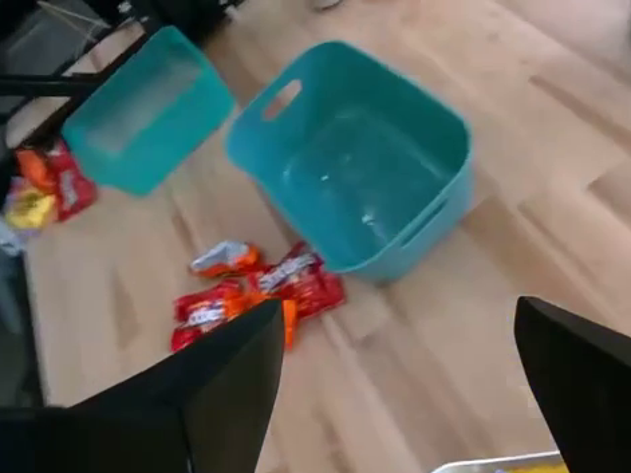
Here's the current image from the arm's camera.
lateral offset of the teal bin located at (x=351, y=149) from the gripper fingers? No need to be exact. Reply in plain English. -> To be in line with the teal bin located at (x=351, y=149), the fingertips should slide 1 inch to the left.
How much more must the gripper move forward for its fingers to be level with the teal bin located at (x=351, y=149)? No need to be exact. Reply in plain English. -> Counting only the direction the gripper points, the teal bin located at (x=351, y=149) is ahead of the jaw tips by 13 inches.
